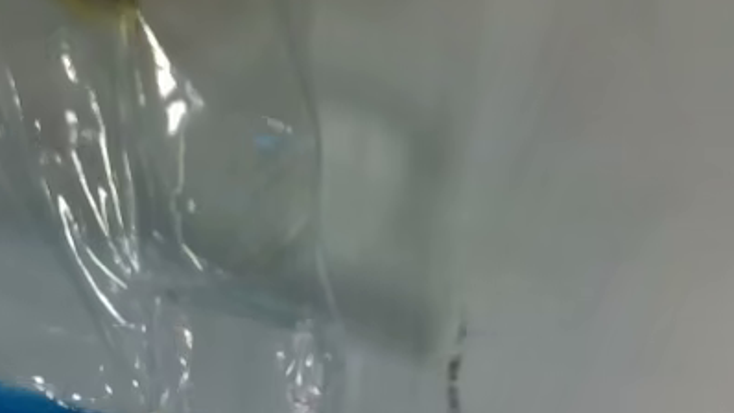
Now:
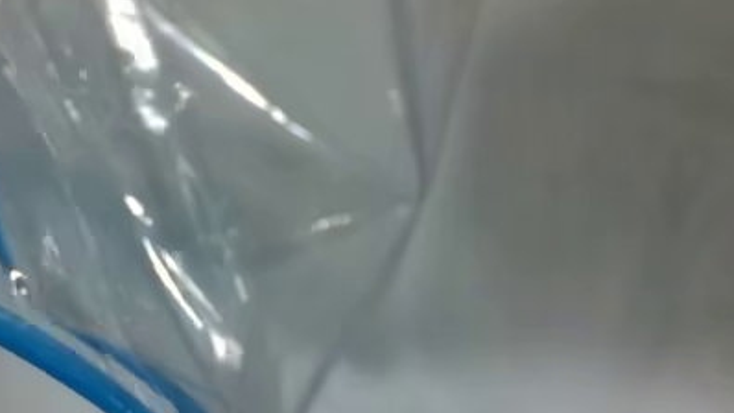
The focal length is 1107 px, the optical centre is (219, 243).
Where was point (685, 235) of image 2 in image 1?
[407, 201]
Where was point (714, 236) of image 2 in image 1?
[422, 199]
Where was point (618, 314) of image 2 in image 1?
[374, 253]
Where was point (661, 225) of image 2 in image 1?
[394, 197]
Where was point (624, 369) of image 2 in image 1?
[379, 285]
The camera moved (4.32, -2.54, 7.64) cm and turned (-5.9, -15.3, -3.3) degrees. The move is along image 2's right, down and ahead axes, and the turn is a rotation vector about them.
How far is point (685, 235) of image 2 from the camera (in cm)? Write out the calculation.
Match in image 1: (407, 201)
Lens distortion: small
With the camera's turn undone = (407, 201) rotated by (5.9, 15.3, 3.3) degrees = (743, 98)
Parallax in y = 98 - 235 = -137 px
Pixels from centre = 98 - 243 = -145 px
Depth = (focal length · move down - pixels from centre · move ahead) / parallax = (1107 · (-2.54) - (-145) · 7.64) / (-137) = (-2811.78 - (-1107.8)) / (-137) = -1703.98 / (-137) = 12.4 cm
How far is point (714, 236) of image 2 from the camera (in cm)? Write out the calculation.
Match in image 1: (422, 199)
Lens distortion: small
With the camera's turn undone = (422, 199) rotated by (5.9, 15.3, 3.3) degrees = (761, 96)
Parallax in y = 96 - 236 = -140 px
Pixels from centre = 96 - 243 = -147 px
Depth = (focal length · move down - pixels from centre · move ahead) / parallax = (1107 · (-2.54) - (-147) · 7.64) / (-140) = (-2811.78 - (-1123.08)) / (-140) = -1688.7 / (-140) = 12.1 cm
